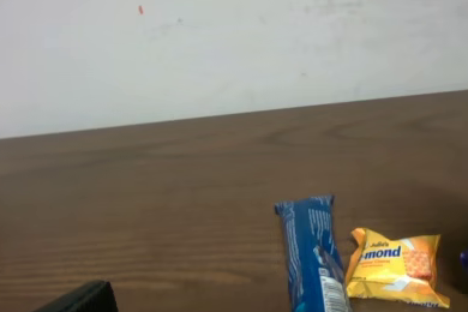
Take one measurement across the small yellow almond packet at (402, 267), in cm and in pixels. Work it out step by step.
Physical size ≈ 6.3 cm
Edge pixels: (348, 263), (435, 270)
Size in pixels = sqrt((435 - 348)^2 + (270 - 263)^2) = 87 px
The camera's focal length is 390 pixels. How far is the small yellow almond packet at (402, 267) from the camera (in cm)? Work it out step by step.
Depth = focal length * physical size / size in pixels = 390 * 6.3 / 87 = 28.2 cm
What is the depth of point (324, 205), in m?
0.34
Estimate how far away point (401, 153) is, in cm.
46.2
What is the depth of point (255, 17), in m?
0.55
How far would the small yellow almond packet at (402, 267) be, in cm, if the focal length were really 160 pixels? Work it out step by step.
Depth = focal length * physical size / size in pixels = 160 * 6.3 / 87 = 11.6 cm
